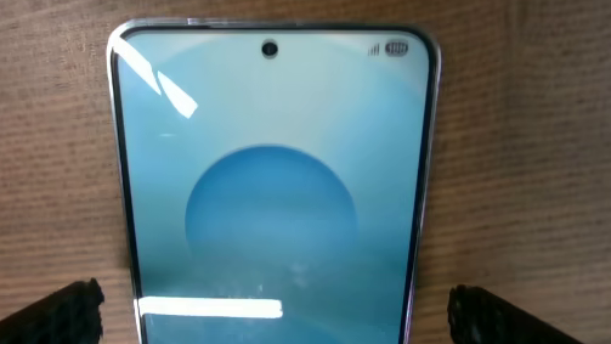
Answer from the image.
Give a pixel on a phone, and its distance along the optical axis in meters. (276,340), 0.109 m
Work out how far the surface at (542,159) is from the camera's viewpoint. 0.099 m
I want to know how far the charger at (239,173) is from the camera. not in the image
